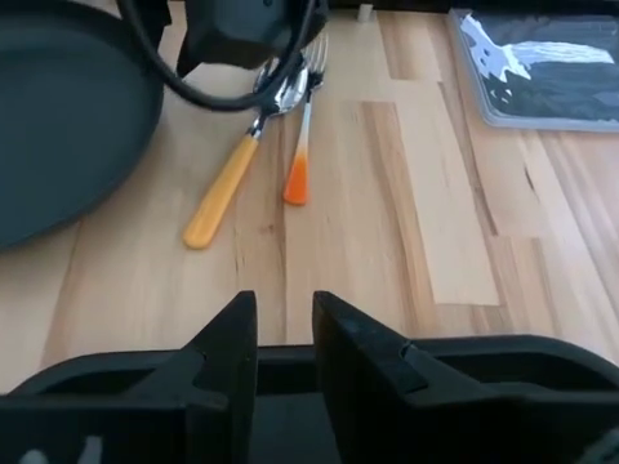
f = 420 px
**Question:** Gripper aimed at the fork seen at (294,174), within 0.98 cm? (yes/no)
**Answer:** No.

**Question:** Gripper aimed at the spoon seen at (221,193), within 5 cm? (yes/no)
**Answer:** Yes.

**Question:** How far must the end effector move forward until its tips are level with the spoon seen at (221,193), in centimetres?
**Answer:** 18.5 cm.

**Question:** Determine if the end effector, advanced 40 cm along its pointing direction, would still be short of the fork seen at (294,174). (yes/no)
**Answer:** No.

